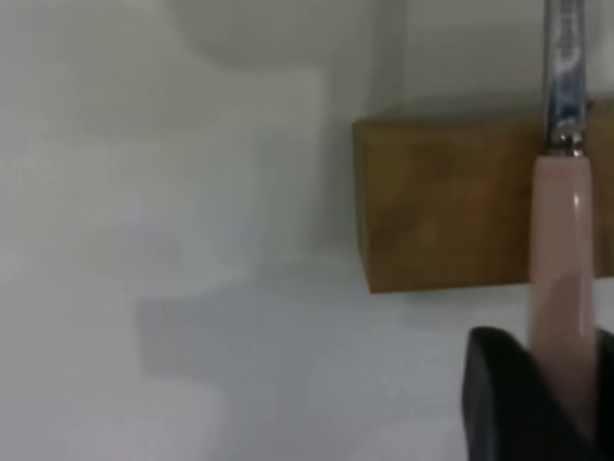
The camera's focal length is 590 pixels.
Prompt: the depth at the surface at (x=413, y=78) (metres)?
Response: ~0.127 metres.

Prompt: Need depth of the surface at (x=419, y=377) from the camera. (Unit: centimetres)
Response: ~14.7 centimetres.

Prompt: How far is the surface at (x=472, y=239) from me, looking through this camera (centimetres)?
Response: ~11.3 centimetres.

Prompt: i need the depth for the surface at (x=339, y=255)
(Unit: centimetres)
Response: ~14.0 centimetres.

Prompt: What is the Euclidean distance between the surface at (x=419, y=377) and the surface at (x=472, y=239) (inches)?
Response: ~1.9 inches.

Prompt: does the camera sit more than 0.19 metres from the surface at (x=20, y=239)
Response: No.

